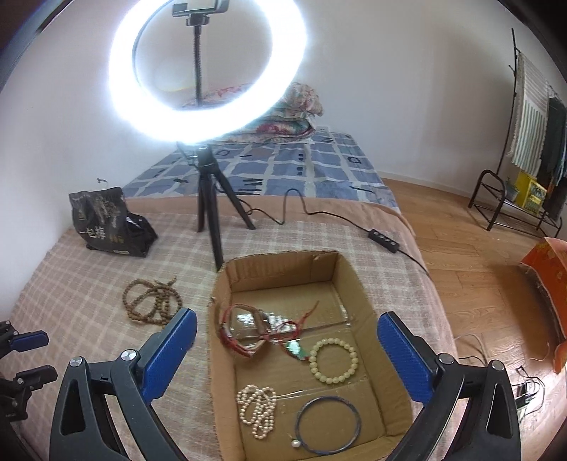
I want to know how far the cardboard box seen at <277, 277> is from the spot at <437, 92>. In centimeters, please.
Around 172.5cm.
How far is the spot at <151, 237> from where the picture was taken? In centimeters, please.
Around 39.3cm.
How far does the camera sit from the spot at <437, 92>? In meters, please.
Around 0.968m.
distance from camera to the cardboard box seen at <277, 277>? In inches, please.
Around 12.2in.
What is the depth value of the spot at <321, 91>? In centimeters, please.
Around 118.8cm.
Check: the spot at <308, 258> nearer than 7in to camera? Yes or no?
No.
